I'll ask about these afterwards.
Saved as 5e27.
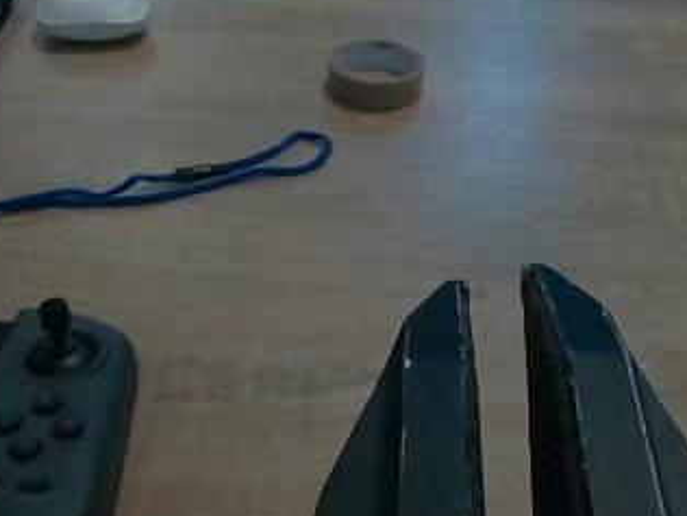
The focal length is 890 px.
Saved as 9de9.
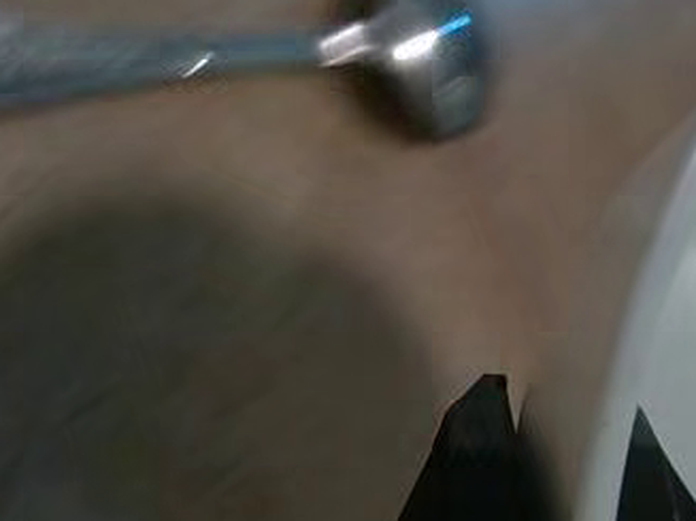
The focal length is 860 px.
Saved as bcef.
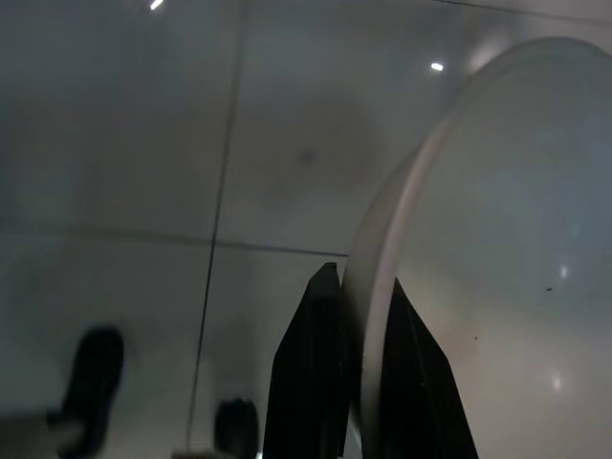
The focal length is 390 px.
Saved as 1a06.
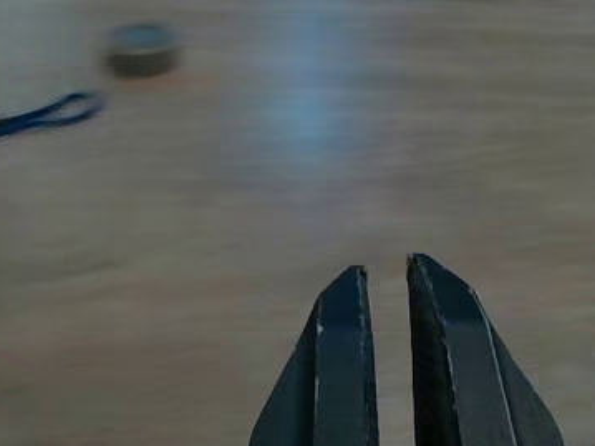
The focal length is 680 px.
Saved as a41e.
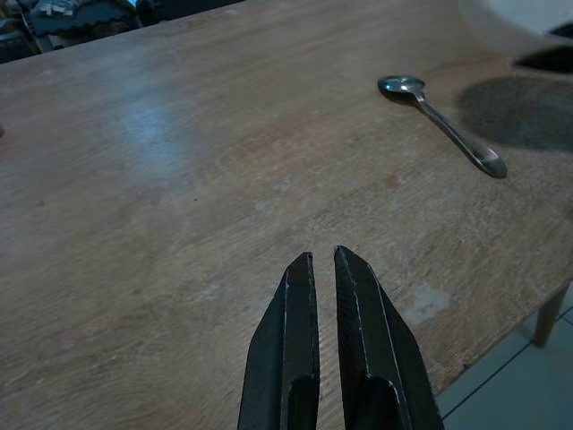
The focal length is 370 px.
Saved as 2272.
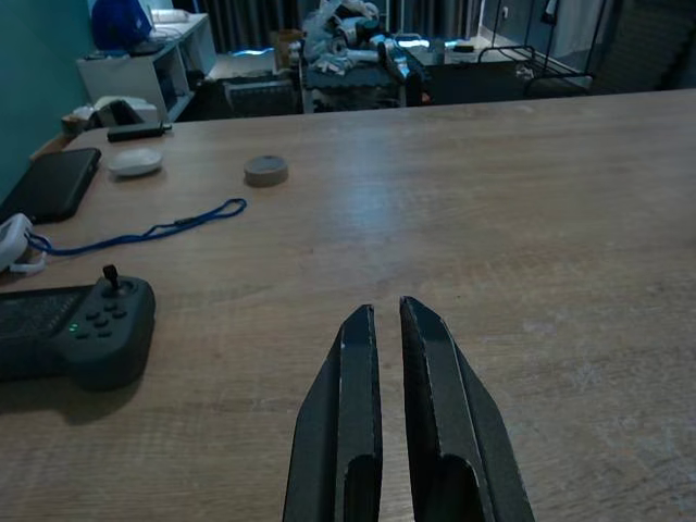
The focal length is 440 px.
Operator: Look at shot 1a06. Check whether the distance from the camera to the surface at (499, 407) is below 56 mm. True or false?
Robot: false
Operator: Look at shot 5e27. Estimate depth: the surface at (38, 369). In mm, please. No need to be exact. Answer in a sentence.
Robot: The z-distance from the camera to the surface at (38, 369) is 267 mm.
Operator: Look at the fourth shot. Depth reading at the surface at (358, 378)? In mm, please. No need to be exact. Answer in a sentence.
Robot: The surface at (358, 378) lies at roughly 81 mm from the camera.
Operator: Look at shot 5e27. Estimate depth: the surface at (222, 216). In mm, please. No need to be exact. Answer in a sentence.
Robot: As far as I can tell, the surface at (222, 216) is 384 mm from the camera.
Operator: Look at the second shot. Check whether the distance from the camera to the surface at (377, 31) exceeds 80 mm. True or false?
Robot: true
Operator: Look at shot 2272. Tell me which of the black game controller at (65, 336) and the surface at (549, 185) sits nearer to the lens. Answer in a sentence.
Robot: Of the black game controller at (65, 336) and the surface at (549, 185), the shallower in depth is the black game controller at (65, 336).
